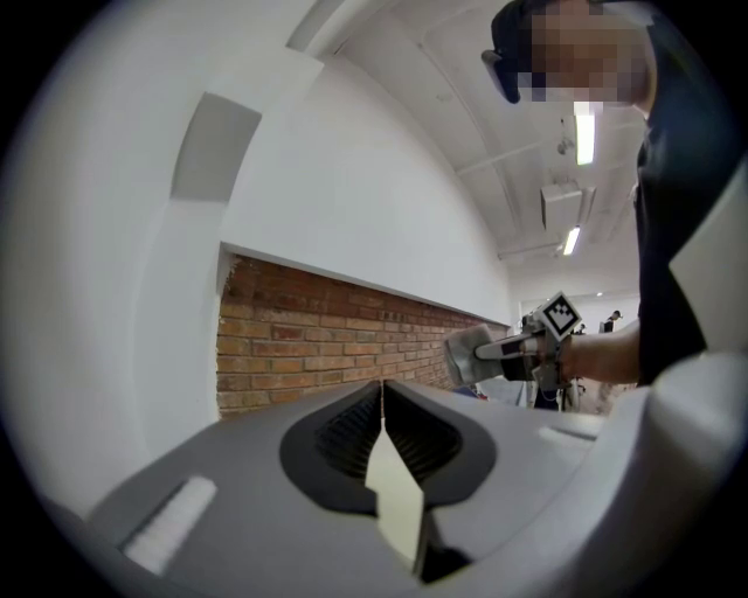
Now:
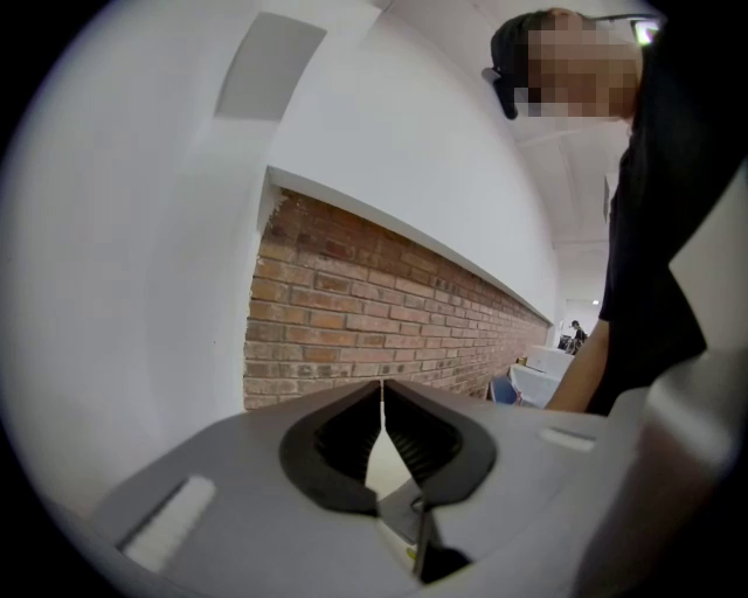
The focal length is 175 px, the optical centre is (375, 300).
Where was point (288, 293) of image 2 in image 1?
[249, 346]
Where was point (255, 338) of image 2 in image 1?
[225, 389]
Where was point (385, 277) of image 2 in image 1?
[335, 319]
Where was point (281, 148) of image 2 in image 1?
[231, 224]
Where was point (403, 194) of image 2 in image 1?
[342, 250]
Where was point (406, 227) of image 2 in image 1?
[347, 277]
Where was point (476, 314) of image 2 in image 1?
[427, 336]
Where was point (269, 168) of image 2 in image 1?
[222, 244]
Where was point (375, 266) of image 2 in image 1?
[325, 311]
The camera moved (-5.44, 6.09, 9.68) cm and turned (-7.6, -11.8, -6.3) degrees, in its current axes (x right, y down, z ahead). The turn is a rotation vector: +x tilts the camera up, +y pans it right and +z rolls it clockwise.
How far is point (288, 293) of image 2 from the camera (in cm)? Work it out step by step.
Match in image 1: (249, 346)
Lens distortion: too large to triangulate
Depth ≈ 48.5 cm
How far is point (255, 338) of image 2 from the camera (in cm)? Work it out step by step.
Match in image 1: (225, 389)
Lens distortion: too large to triangulate
Depth ≈ 44.3 cm
